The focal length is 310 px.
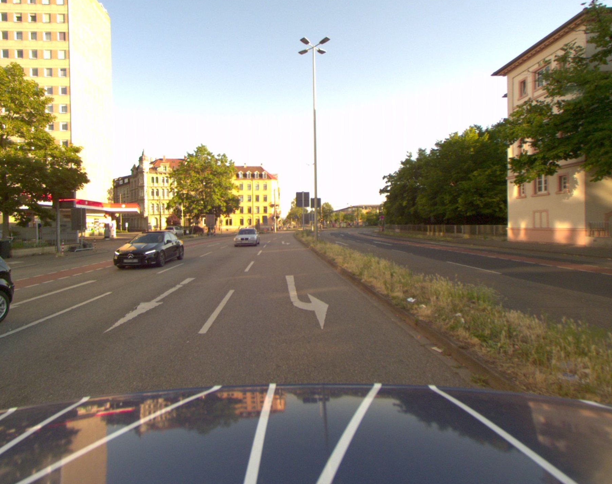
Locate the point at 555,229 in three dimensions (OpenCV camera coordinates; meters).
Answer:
(15.18, -0.87, 21.09)

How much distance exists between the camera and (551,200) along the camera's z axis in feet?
69.7

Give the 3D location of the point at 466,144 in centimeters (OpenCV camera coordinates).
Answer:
(1522, -948, 3170)

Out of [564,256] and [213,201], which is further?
[213,201]

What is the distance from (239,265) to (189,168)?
46.1 metres

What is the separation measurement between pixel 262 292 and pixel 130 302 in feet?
10.2

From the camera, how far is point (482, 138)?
33.6m

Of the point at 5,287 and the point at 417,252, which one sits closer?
the point at 5,287

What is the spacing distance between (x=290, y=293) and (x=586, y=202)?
1990 cm

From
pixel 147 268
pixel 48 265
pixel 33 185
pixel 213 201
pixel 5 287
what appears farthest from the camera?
pixel 213 201

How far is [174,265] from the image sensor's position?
13.4 metres

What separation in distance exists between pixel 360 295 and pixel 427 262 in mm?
7180

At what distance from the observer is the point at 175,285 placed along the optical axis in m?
8.62

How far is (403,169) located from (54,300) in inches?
1525

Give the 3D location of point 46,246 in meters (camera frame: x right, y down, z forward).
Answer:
(-16.81, 0.32, 18.27)

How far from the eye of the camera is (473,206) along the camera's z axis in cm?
3303

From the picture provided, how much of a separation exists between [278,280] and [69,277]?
7763 mm

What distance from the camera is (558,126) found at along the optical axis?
17.2 m

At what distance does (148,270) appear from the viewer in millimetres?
11853

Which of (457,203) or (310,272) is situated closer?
(310,272)

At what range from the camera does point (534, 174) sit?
60.3 feet

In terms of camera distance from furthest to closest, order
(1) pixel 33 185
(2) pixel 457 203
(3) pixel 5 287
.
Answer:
(2) pixel 457 203
(1) pixel 33 185
(3) pixel 5 287

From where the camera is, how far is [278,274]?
10.4 meters
